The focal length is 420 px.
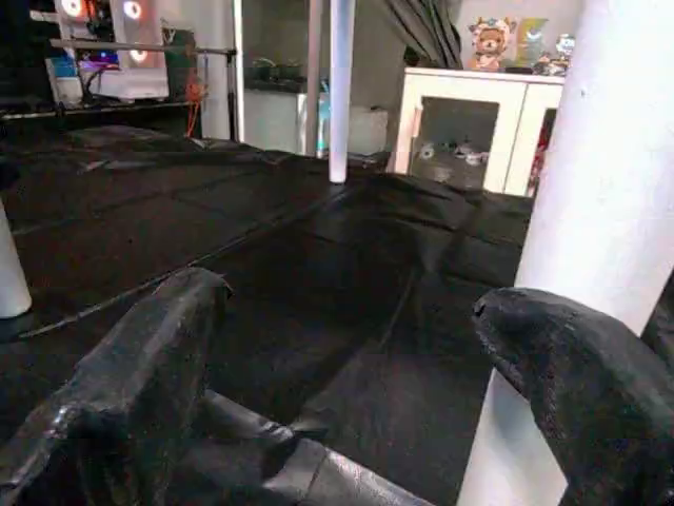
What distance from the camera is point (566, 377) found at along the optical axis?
74 mm

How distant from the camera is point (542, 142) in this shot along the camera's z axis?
1.198m

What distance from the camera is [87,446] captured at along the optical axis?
0.053 meters

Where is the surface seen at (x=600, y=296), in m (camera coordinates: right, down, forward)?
(0.061, 0.009, 0.096)

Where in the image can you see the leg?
(611, 158)

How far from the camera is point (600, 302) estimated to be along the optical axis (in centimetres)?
9.6

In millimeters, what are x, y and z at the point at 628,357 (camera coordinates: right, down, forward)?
(46, 16, 65)

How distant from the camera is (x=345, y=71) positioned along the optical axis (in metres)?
0.538

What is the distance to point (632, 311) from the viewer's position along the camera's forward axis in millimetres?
96

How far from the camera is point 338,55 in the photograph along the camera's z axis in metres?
0.524

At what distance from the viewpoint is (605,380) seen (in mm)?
66
